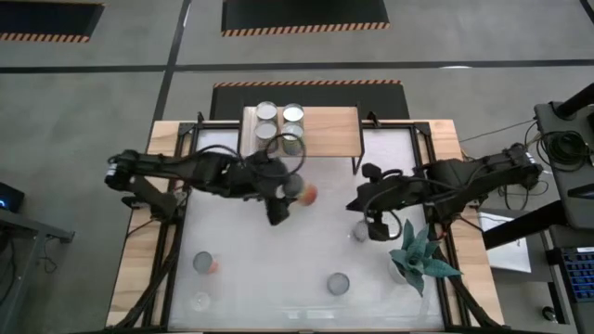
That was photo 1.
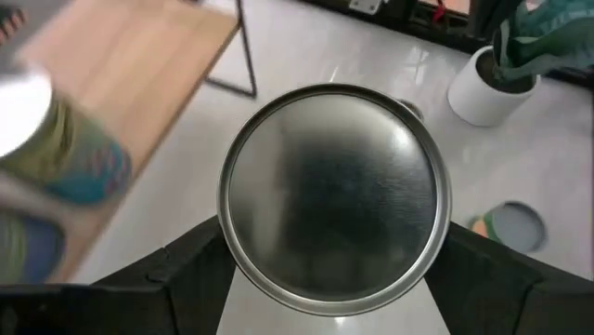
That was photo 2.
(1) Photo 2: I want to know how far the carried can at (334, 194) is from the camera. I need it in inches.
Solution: 3.6 inches.
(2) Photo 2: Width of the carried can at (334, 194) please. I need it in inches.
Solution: 2.7 inches.
